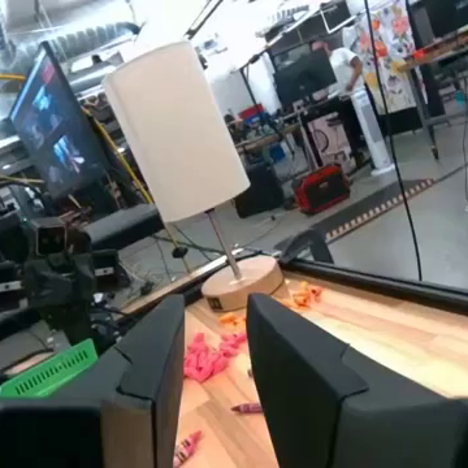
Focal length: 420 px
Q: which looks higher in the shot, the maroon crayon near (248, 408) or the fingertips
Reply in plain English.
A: The fingertips are higher in the shot.
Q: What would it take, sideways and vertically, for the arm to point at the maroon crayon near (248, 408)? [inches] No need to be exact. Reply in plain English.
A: The gripper is lined up with the maroon crayon near (248, 408) once it moves 2 inches right and 10 inches down.
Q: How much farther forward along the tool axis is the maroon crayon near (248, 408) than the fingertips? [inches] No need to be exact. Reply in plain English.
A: Along the tool axis, the maroon crayon near (248, 408) sits beyond the tool tip by 10 inches.
